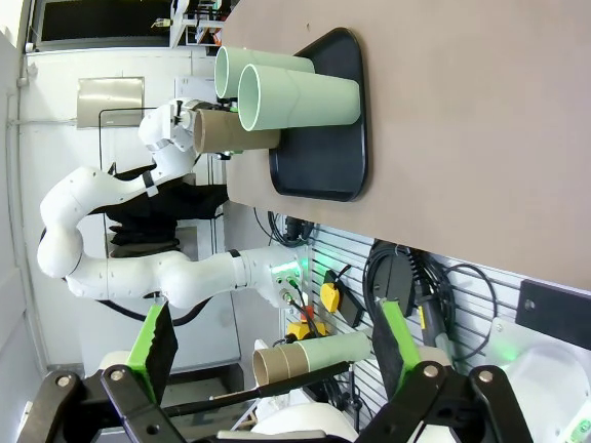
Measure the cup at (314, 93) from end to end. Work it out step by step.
Physical size: about 17.1 cm
Edges: (238, 98), (359, 91)
Apparent size = sqrt((359 - 238)^2 + (98 - 91)^2) = 121 px
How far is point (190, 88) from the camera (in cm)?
406.5
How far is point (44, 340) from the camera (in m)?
3.716
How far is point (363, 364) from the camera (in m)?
0.766
